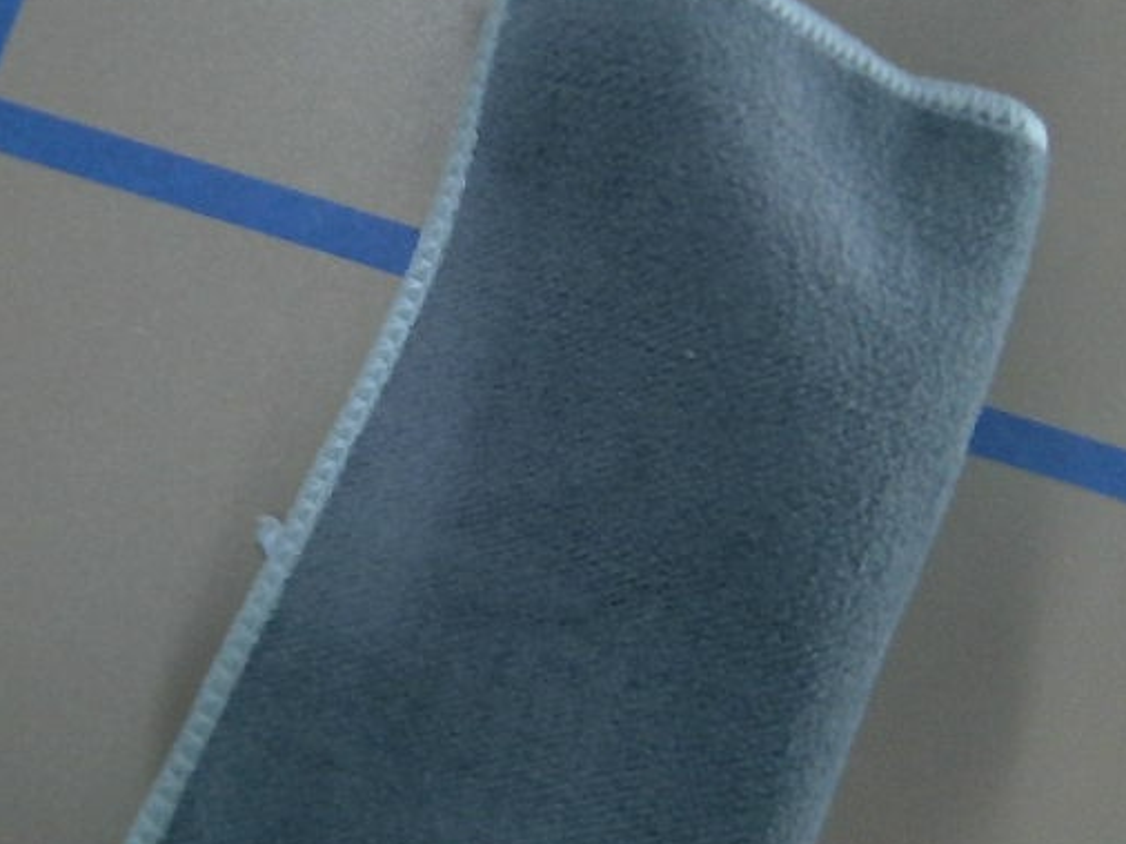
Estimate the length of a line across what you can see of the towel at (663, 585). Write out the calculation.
True span ≈ 10.7 cm
Endpoints: (330, 435), (873, 680)
Span in pixels = √((873 − 330)² + (680 − 435)²) = 596 px
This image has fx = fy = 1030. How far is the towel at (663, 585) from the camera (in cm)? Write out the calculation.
Depth = focal length × true span ÷ span in pixels = 1030 × 10.7 ÷ 596 = 18.5 cm
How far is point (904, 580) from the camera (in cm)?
18.4
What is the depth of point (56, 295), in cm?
19.2
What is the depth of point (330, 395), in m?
0.193
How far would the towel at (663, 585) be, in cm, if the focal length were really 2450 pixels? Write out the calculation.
Depth = focal length × true span ÷ span in pixels = 2450 × 10.7 ÷ 596 = 44.0 cm
